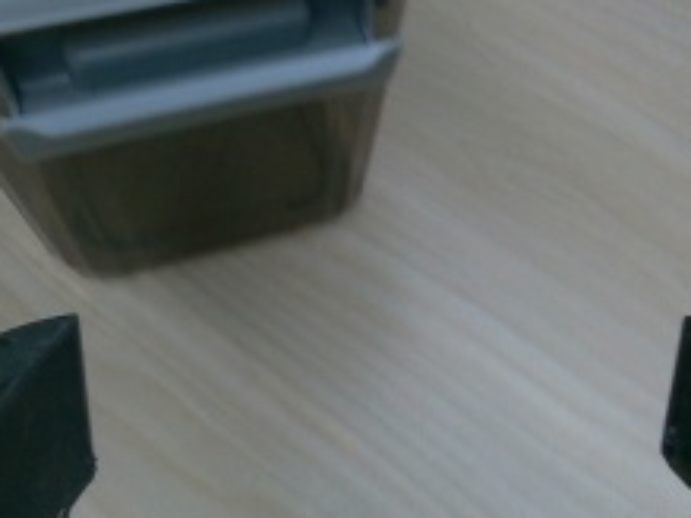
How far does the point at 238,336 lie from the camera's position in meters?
0.24

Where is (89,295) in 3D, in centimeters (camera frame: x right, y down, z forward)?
(-9.4, 1.3, 24.7)

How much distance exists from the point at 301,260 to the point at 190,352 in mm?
55

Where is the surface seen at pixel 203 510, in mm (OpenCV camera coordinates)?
(-43, 77, 204)

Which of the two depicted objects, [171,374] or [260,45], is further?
[171,374]

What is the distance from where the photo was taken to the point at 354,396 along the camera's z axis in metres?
0.23

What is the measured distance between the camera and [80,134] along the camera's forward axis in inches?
5.71

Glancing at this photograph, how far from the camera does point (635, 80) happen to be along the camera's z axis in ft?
1.07

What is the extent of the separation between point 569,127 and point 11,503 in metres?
0.28

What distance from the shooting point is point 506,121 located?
308mm

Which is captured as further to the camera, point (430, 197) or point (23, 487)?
point (430, 197)

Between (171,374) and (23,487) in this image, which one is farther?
(171,374)

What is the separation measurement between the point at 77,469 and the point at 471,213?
213 millimetres

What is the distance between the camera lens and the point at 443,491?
211 mm

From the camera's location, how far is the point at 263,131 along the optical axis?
20.9cm

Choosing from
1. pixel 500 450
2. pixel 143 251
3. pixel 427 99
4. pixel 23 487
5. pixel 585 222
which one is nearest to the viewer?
pixel 23 487

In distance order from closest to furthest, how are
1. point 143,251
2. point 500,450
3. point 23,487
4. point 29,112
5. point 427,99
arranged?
point 23,487
point 29,112
point 500,450
point 143,251
point 427,99

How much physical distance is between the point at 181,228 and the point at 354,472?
0.332 ft

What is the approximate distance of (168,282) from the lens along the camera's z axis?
0.825 feet

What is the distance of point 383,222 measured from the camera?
0.892ft

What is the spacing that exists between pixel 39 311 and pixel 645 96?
274 millimetres

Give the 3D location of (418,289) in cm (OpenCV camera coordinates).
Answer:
(2.7, 1.1, 25.4)
